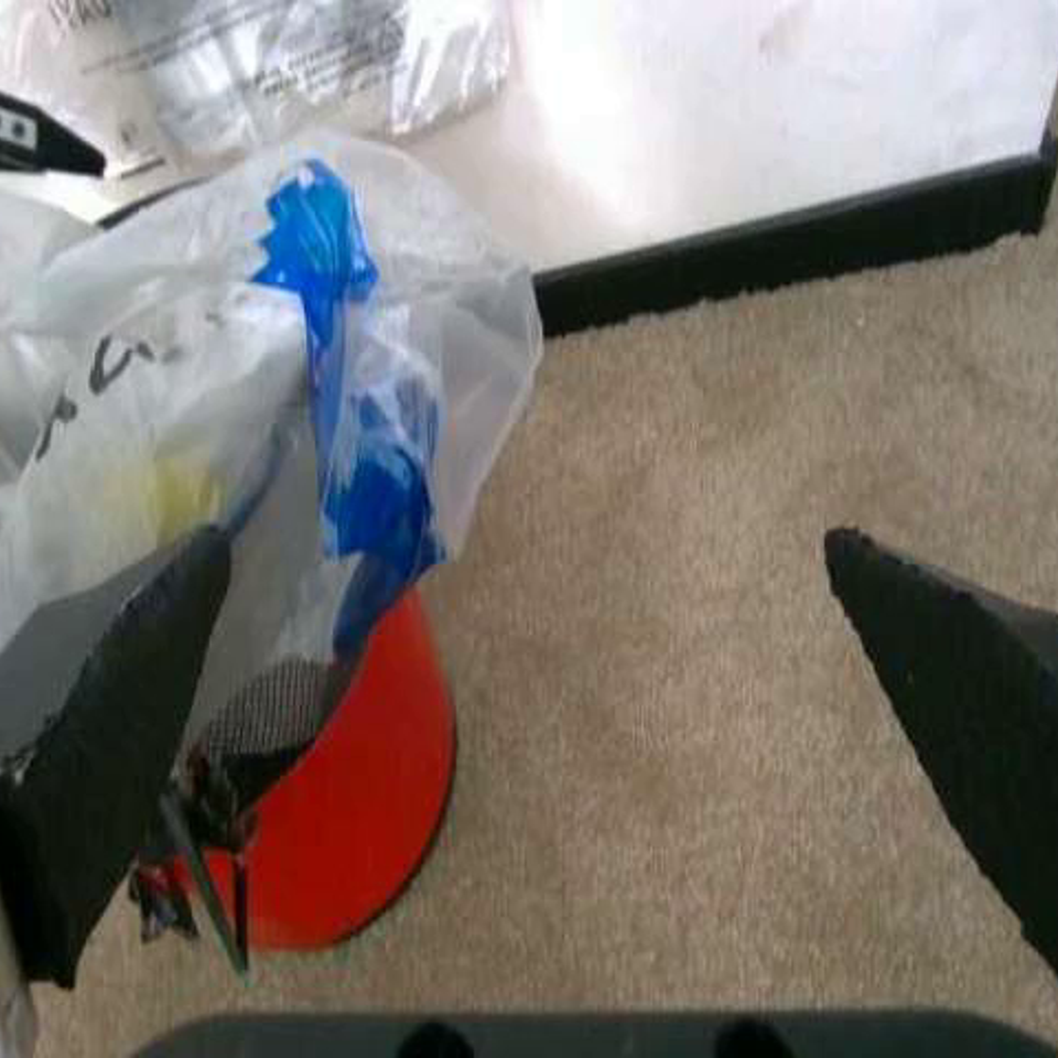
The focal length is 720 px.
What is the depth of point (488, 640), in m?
0.504
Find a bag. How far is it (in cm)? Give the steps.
Location: (159, 78)
Edge pixels: (18, 82), (501, 82)
Size in the image = 501 − 18 = 483 px
Physical size ≈ 31.9 cm
Distance = focal length × physical size ÷ size in the image = 720 × 31.9 ÷ 483 = 47.6 cm
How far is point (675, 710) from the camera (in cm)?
44.0
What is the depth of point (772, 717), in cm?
42.0
